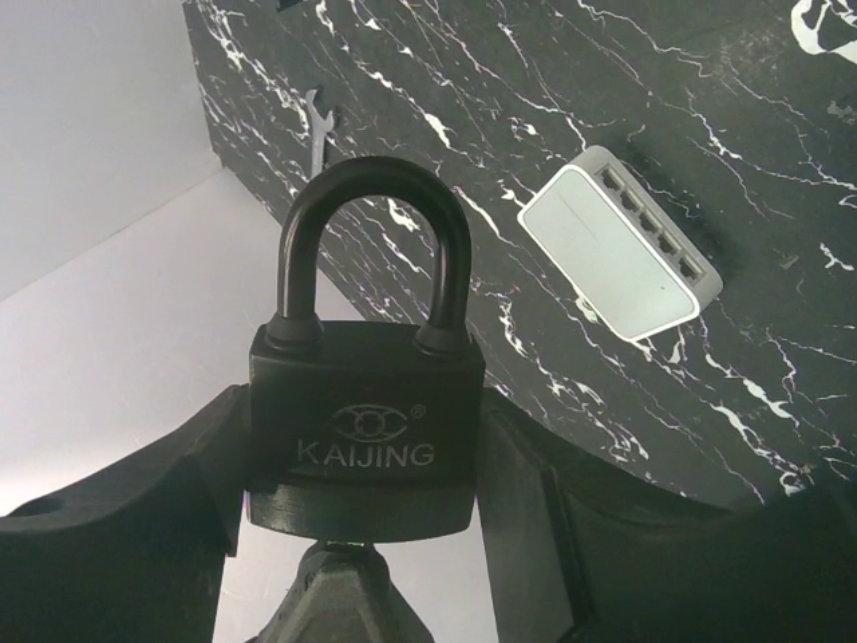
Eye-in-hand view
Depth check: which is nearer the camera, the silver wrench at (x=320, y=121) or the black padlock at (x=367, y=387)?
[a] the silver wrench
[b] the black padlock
[b]
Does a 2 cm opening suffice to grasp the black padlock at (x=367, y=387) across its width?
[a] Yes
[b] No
[b]
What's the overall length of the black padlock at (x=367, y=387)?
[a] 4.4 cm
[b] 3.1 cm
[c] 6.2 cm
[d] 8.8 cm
[d]
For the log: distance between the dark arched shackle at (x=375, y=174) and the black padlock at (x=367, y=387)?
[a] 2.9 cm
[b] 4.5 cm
[b]
